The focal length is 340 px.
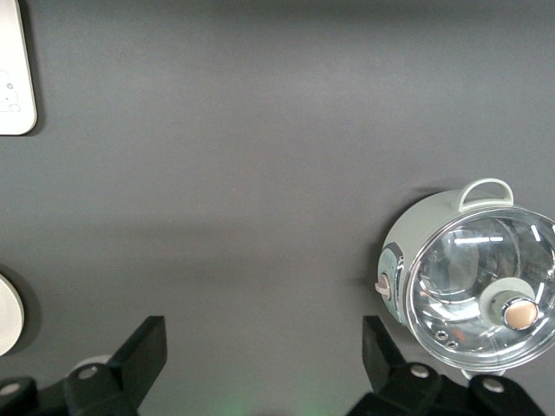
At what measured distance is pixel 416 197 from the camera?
55.7cm

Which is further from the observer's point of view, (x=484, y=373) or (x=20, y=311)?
(x=20, y=311)

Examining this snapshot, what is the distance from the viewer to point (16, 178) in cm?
55.9

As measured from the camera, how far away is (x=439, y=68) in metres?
0.512

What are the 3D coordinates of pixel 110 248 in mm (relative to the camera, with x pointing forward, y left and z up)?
(585, 296, -68)

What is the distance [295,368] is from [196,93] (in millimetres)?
523

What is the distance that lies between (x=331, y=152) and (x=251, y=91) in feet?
0.525

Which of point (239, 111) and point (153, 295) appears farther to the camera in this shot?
point (153, 295)

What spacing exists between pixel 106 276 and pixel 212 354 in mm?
242

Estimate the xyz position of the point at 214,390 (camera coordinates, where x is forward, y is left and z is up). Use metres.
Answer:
(0.649, 0.127, -0.353)

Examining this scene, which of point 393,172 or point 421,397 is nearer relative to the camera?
point 421,397

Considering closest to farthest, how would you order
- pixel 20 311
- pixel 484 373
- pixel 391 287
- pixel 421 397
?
pixel 421 397
pixel 391 287
pixel 484 373
pixel 20 311

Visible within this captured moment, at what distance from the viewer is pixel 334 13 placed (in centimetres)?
49.7

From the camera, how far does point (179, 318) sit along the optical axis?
2.015ft

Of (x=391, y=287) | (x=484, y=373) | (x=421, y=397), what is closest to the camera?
(x=421, y=397)

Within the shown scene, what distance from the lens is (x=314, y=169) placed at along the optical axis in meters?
0.549

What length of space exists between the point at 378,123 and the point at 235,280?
1.175ft

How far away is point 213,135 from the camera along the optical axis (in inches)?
21.22

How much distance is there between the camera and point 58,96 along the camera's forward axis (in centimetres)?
52.8

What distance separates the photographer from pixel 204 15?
499mm

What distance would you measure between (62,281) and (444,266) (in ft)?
2.181

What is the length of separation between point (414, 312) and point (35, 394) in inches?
18.29

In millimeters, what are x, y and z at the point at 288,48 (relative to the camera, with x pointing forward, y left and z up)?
(508, -13, 245)
